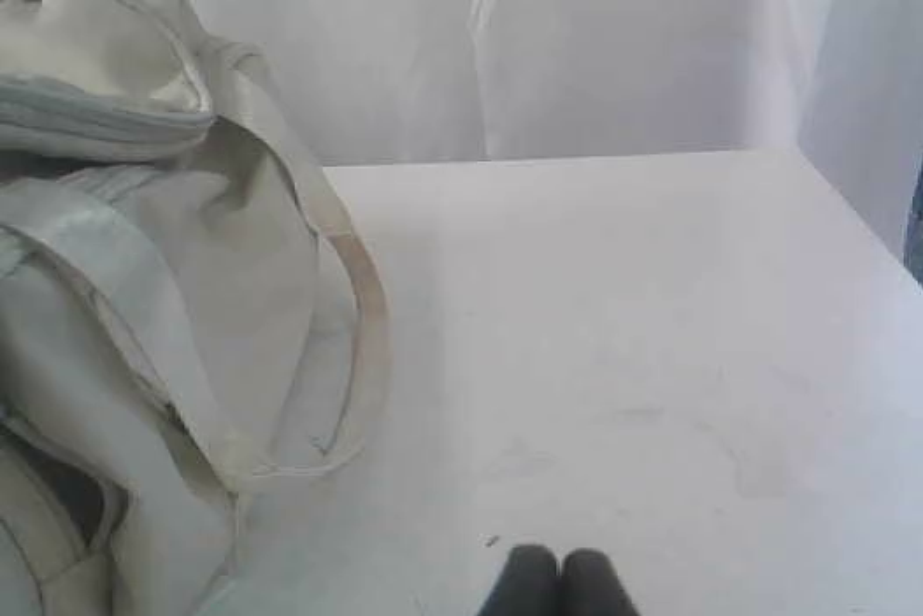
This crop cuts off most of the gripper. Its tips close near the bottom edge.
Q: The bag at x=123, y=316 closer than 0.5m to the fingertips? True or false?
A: True
